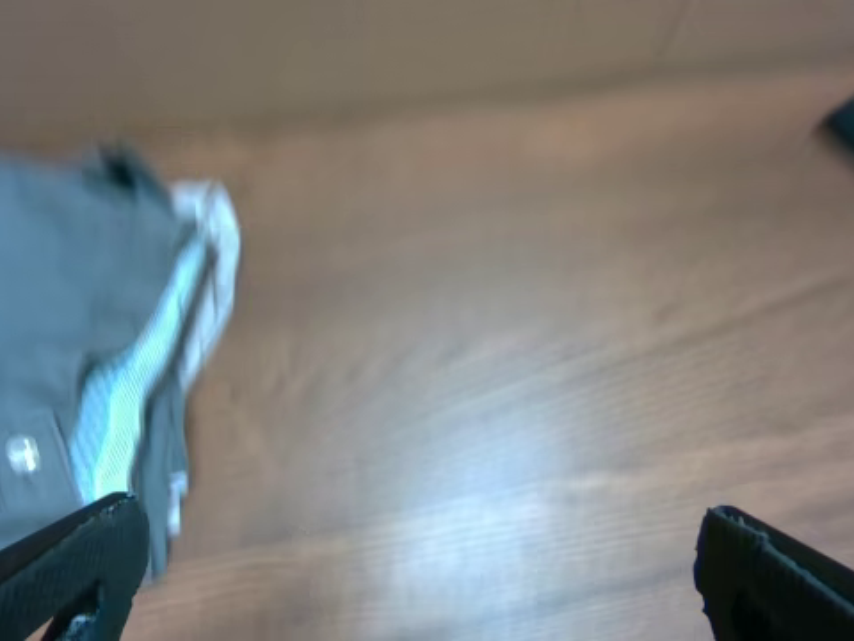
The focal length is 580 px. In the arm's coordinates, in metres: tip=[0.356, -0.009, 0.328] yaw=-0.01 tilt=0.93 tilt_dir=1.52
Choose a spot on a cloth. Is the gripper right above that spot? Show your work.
Cloth: pixel (18, 251)
Spot straight below the gripper: (393, 595)
Offset right in the image ≈ -0.258 m
Offset up in the image ≈ 0.200 m
Image right, in the arm's axes = (cos(yaw), sin(yaw)) = (cos(-0.01), sin(-0.01)) = (1.000, -0.010)
Image up, in the arm's axes = (-sin(yaw), cos(yaw)) = (0.010, 1.000)
Move = offset right × image right + offset up × image up = -0.258 × (1.000, -0.010) + 0.200 × (0.010, 1.000) = (-0.256, 0.203) m
Goal = tip + move = (0.356, -0.009) + (-0.256, 0.203) = (0.100, 0.194) m
Length of the move = √((-0.256)² + 0.203²) = 0.327 m
Lined up (within 0.02 m)? 0.327 ≥ 0.02, so no
